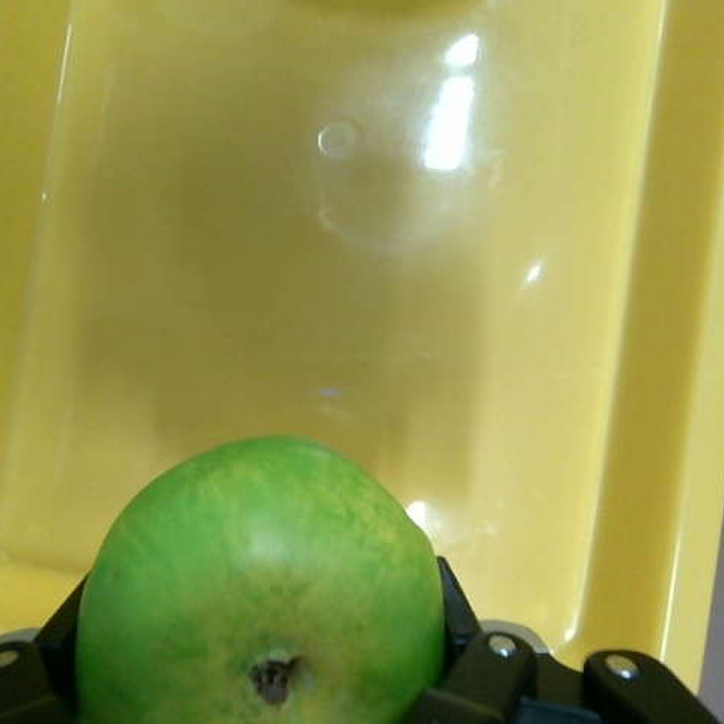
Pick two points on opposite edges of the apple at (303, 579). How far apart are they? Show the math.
Real span ≈ 6.9 cm
Edges: (86, 579), (439, 579)
Apparent span = 439 - 86 = 353 px
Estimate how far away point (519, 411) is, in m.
0.205
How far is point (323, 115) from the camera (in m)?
0.212
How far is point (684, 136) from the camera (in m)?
0.194
